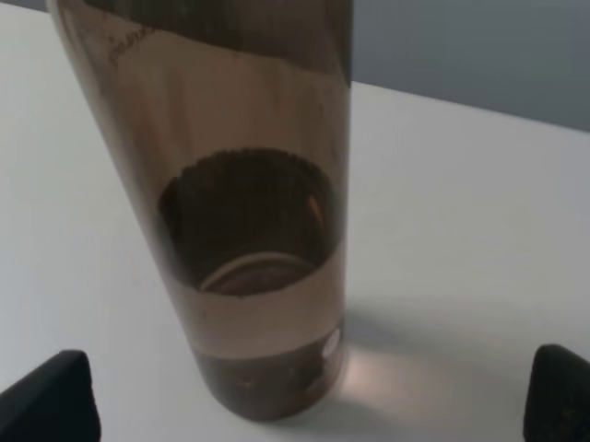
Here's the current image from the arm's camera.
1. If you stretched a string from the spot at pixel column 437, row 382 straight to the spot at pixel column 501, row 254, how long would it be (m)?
0.083 meters.
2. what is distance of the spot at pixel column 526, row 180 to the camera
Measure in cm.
32.5 centimeters.
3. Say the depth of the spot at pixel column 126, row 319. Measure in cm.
26.5 centimeters.
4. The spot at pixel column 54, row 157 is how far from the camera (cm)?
34.4 centimeters.
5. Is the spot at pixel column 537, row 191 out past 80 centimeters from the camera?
No.
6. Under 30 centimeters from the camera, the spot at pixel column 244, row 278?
Yes.
